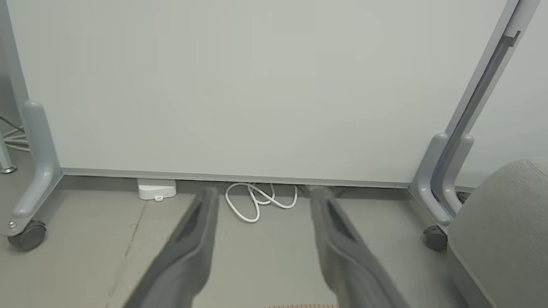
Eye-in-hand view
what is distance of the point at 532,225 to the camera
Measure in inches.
18.4 inches
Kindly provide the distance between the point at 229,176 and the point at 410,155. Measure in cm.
47.7 centimetres
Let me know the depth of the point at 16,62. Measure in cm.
60.1 centimetres
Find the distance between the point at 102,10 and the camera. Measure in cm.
57.3 centimetres
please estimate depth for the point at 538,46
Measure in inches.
27.8 inches
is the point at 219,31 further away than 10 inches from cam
Yes
